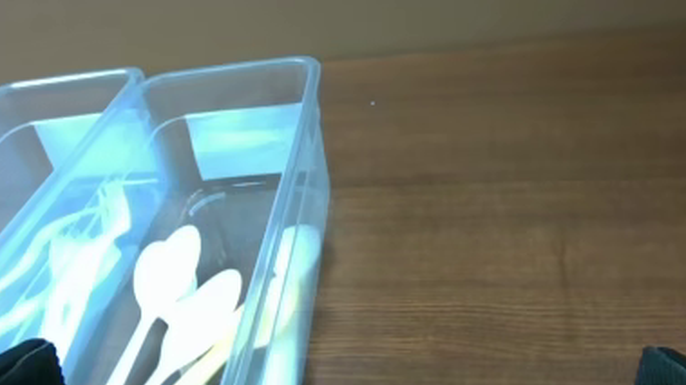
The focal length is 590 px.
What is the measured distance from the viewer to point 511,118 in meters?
0.472

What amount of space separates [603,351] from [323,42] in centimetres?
43.8

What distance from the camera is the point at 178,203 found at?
45.2cm

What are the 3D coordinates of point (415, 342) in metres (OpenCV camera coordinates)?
(0.038, 0.078, 0.313)

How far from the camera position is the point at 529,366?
0.951 ft

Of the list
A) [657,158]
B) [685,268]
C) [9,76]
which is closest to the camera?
[685,268]

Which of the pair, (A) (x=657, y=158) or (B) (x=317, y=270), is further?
(A) (x=657, y=158)

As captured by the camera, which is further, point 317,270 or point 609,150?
point 609,150

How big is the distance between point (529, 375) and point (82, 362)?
0.245 m

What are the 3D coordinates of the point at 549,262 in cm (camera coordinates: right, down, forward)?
(12.0, 4.0, 34.1)

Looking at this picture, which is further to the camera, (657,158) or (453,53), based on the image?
(453,53)

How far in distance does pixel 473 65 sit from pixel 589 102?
12.4 cm

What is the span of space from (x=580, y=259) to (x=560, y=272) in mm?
16

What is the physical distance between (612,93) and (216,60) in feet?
1.350

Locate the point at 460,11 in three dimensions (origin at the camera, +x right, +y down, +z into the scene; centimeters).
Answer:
(12.0, -18.4, 58.5)

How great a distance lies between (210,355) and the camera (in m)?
0.317

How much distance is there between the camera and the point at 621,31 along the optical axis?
0.563 m

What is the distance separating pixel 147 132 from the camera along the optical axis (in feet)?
1.445

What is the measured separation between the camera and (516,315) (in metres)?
0.316

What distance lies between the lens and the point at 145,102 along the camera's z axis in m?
0.428

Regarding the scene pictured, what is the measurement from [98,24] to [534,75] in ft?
1.536

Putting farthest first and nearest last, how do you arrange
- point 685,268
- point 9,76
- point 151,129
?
1. point 9,76
2. point 151,129
3. point 685,268

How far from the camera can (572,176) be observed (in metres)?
0.399
